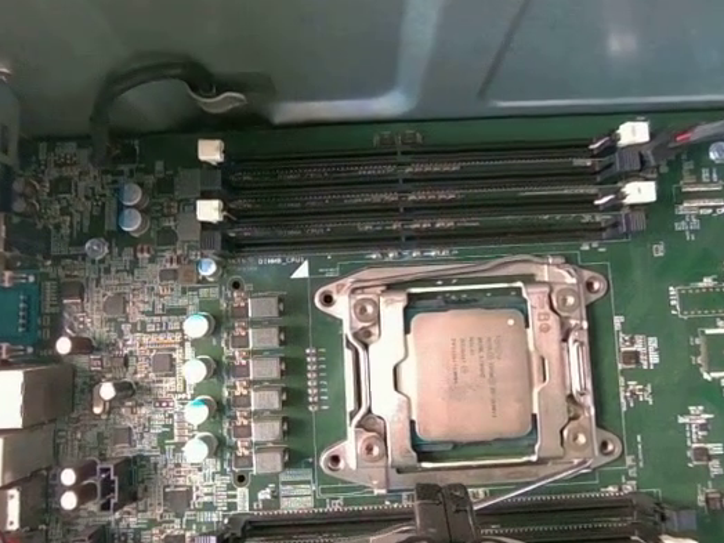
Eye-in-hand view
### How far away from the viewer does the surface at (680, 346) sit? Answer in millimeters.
188

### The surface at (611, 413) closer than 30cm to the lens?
Yes.

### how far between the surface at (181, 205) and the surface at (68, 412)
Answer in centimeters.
8.0

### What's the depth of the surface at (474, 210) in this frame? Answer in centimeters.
19.1

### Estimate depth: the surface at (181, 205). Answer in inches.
7.7

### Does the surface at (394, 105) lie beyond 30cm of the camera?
No.

